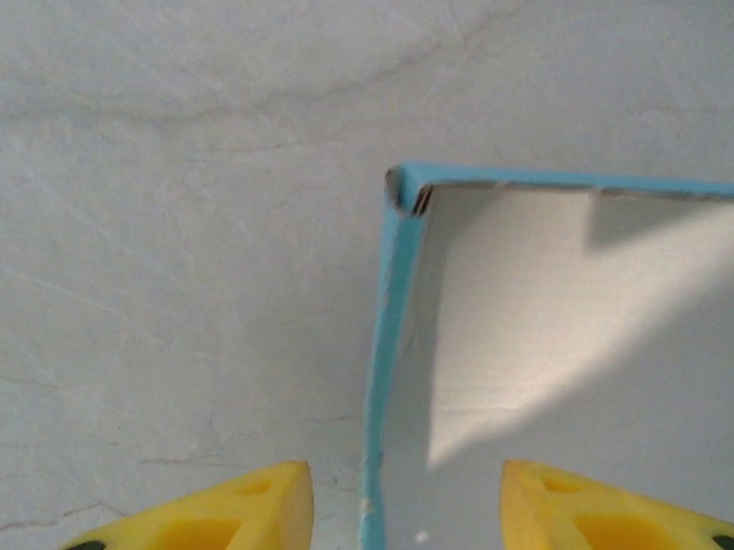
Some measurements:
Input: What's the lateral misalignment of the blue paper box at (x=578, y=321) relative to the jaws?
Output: 2.4in right.
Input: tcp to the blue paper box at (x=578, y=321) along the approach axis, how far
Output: 3.5in.
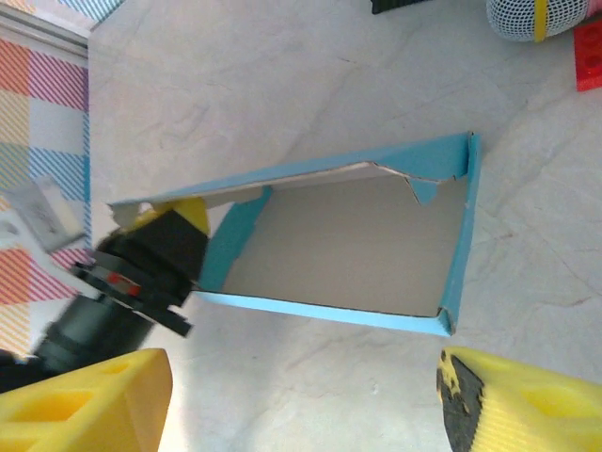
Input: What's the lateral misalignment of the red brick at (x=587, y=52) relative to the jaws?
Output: 6.4in right.
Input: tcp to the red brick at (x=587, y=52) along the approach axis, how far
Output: 6.4in.
